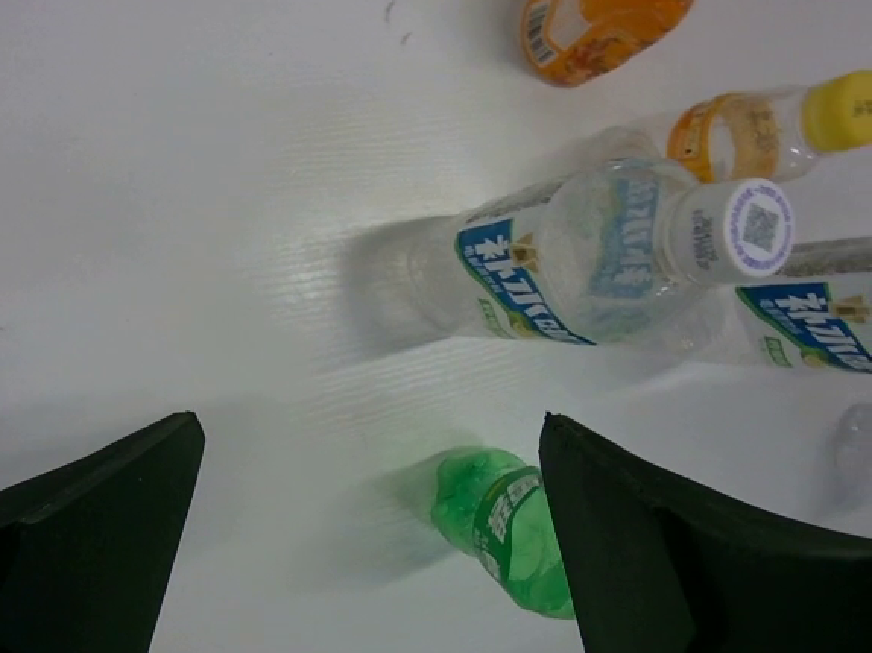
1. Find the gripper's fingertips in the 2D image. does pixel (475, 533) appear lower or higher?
lower
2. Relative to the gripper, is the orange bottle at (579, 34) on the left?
no
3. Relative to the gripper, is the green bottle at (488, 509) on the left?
no
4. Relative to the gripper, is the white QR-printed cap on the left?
no
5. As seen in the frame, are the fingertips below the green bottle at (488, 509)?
no
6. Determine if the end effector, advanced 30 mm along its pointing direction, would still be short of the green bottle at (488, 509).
yes
